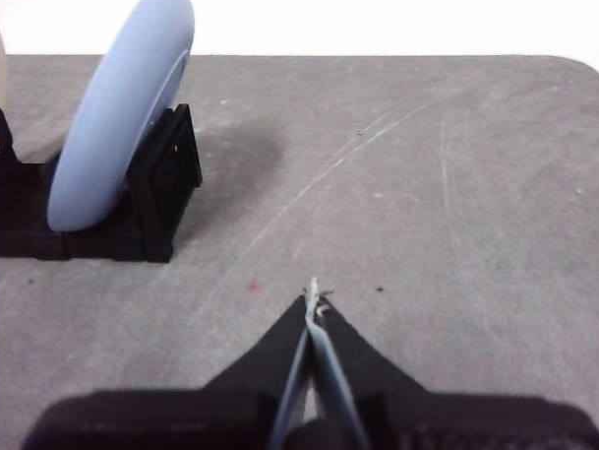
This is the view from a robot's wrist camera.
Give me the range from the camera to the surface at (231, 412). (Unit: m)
0.055 meters
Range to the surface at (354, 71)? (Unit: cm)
66.1 centimeters
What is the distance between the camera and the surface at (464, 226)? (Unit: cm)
36.3 centimeters
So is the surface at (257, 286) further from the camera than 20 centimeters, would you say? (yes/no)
yes
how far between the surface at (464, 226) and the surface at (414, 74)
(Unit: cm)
36.2 centimeters
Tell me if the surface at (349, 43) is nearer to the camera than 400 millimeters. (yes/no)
no
